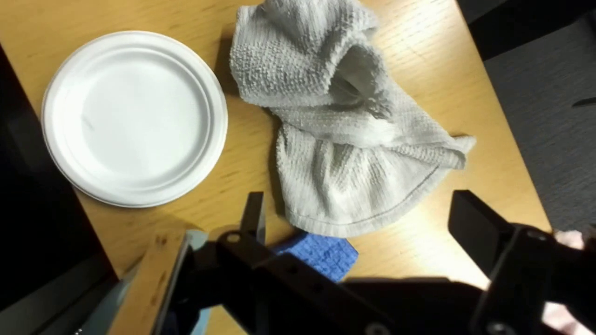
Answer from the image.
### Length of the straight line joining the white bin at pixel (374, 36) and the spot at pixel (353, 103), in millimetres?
Not in the image.

